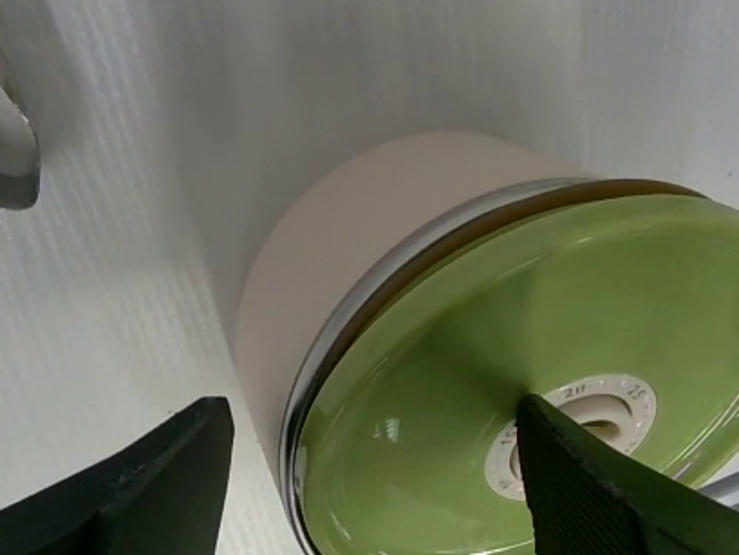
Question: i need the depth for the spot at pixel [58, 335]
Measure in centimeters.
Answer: 17.9 cm

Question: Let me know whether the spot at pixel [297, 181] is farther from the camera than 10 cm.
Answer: yes

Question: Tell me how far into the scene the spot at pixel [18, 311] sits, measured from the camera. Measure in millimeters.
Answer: 173 mm

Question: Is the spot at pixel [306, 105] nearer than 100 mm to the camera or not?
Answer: no

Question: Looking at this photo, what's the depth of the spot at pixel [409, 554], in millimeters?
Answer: 153 mm

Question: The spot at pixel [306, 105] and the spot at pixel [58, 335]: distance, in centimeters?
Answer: 8.6 cm

